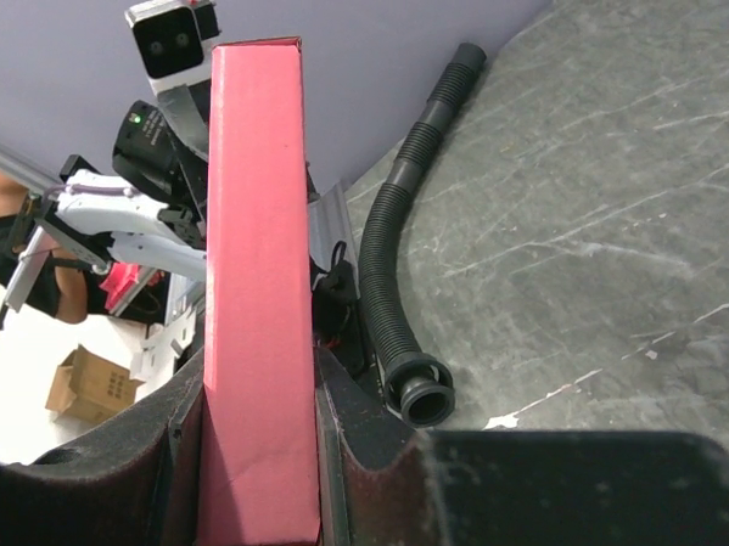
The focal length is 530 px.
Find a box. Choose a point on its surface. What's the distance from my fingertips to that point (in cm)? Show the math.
Where the fingertips would meet: pixel (270, 355), depth ~ 14.9 cm
Box: pixel (256, 280), depth ~ 12.0 cm
Ahead = object depth - fingertip depth = 12.0 - 14.9 = -2.9 cm
Right of the fingertips ~ -0.2 cm
Down from the fingertips ~ -2.1 cm
Total distance = sqrt(ahead**2 + right**2 + down**2) = sqrt((-2.9)**2 + (-0.2)**2 + (-2.1)**2) = 3.6 cm
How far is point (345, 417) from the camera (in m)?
0.089
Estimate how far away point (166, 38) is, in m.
0.344
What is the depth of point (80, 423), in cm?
283.9
